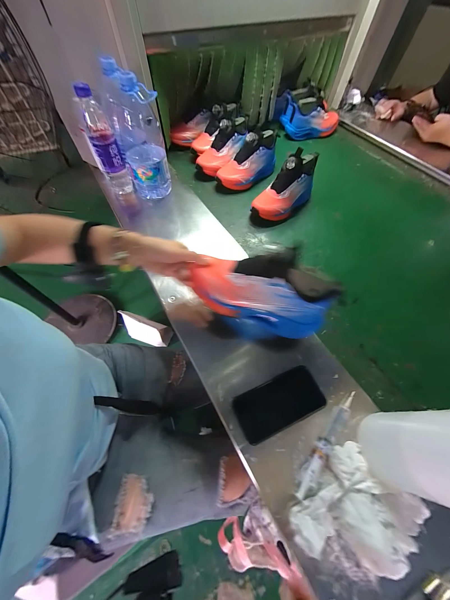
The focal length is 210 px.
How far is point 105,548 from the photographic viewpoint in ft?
1.217

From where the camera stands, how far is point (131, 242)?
33.9cm

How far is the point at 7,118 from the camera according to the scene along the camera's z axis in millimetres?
1444

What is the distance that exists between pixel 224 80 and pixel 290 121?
293 millimetres

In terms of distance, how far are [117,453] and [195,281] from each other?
0.378 meters

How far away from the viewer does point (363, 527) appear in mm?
253

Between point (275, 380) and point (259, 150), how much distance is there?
0.680 meters

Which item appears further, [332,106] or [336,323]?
[332,106]

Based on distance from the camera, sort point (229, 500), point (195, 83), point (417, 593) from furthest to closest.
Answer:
point (195, 83)
point (229, 500)
point (417, 593)

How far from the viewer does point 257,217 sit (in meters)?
0.610

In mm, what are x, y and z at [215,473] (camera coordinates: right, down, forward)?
(-20, 356, 425)

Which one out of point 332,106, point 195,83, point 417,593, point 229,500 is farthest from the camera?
point 332,106

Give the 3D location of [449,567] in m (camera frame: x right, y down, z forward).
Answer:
(0.288, 0.343, 0.265)

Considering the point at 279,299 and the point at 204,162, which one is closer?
the point at 279,299

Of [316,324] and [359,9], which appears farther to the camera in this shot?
[359,9]

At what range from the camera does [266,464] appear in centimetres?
31.3

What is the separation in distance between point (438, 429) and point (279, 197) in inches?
22.68

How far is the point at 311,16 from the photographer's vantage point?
651 millimetres

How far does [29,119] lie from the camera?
58.47 inches

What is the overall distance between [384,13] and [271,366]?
1.399 meters

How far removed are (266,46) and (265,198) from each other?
0.521 m

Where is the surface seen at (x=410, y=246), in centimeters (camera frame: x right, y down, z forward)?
(56.1, -16.1, 62.5)

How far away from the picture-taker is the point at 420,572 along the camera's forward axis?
26.4 centimetres
